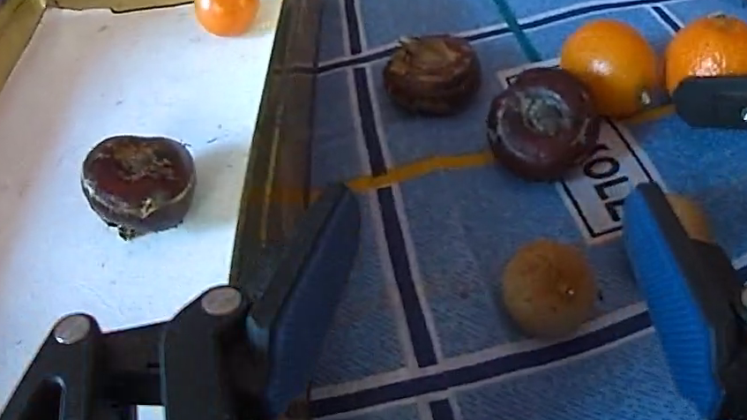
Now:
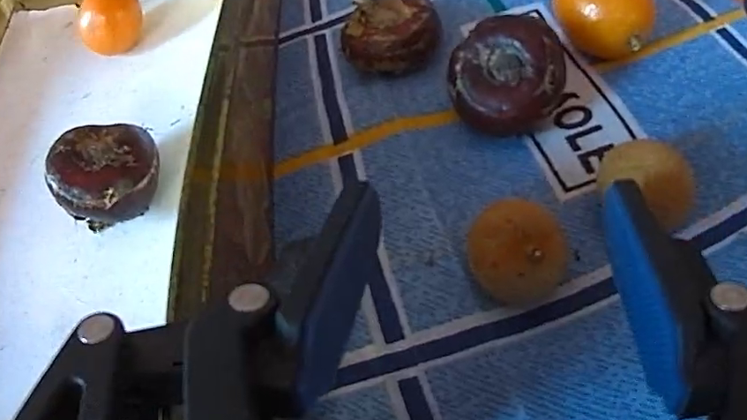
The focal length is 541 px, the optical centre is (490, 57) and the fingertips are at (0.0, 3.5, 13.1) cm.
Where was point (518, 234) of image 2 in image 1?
[552, 272]
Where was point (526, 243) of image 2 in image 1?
[560, 281]
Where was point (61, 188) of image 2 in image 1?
[98, 194]
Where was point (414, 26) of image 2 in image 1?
[456, 69]
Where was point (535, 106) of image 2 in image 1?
[570, 155]
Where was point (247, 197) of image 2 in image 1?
[288, 221]
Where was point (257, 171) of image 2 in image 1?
[297, 196]
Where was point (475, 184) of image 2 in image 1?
[509, 224]
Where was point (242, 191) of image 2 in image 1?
[286, 216]
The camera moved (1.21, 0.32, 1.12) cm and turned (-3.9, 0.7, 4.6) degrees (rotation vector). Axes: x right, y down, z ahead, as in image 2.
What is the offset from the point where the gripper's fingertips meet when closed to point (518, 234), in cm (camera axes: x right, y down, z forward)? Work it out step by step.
Match in image 1: (552, 272)
Lens distortion: too large to triangulate
Depth by eye ≈ 12.4 cm
Right of the camera ≈ 0.7 cm
Down from the camera ≈ 4.2 cm
From the fingertips = (right, down, depth) − fingertips = (0.7, 4.2, 12.4) − (0.0, 3.5, 13.1) = (0.7, 0.7, -0.7) cm
Between the fingers? yes
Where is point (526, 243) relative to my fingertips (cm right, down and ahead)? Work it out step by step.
Match in image 1: (560, 281)
Lens distortion: too large to triangulate
Depth by eye ≈ 12.3 cm
Right of the camera ≈ 0.9 cm
Down from the camera ≈ 4.4 cm
From the fingertips = (right, down, depth) − fingertips = (0.9, 4.4, 12.3) − (0.0, 3.5, 13.1) = (0.9, 0.9, -0.8) cm
Between the fingers? yes
